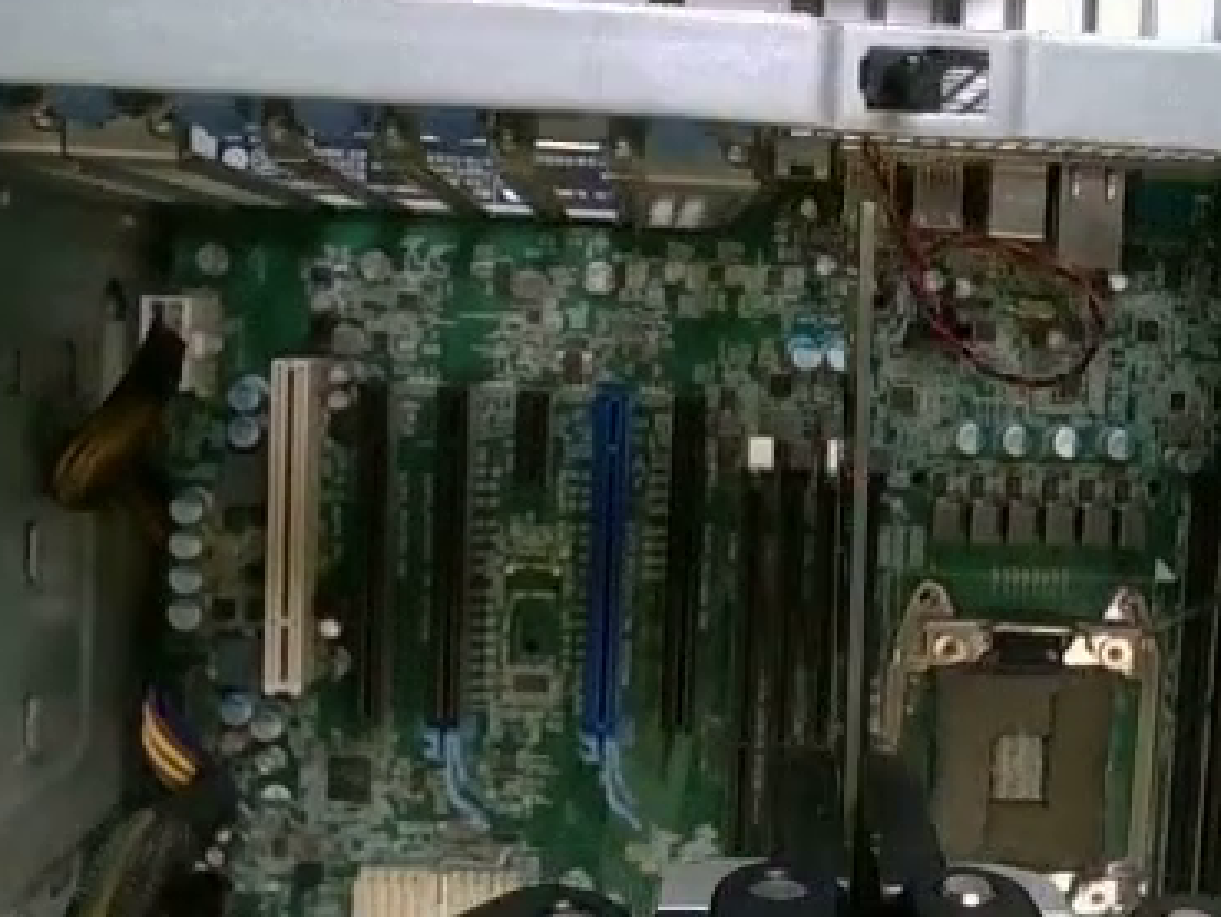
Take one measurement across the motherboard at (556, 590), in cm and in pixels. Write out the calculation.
True size ≈ 27.6 cm
Endpoints: (163, 611), (1184, 558)
Size in the image = √((1184 − 163)² + (611 − 558)²) = 1022 px
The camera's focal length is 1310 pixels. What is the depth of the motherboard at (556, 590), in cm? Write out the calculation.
Distance from the camera = focal length × true size ÷ size in the image = 1310 × 27.6 ÷ 1022 = 35.4 cm
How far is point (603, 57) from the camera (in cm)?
19.5
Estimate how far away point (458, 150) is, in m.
0.23
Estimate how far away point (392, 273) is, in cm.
34.5
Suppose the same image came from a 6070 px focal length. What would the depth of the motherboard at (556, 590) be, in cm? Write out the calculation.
Distance from the camera = focal length × true size ÷ size in the image = 6070 × 27.6 ÷ 1022 = 163.9 cm
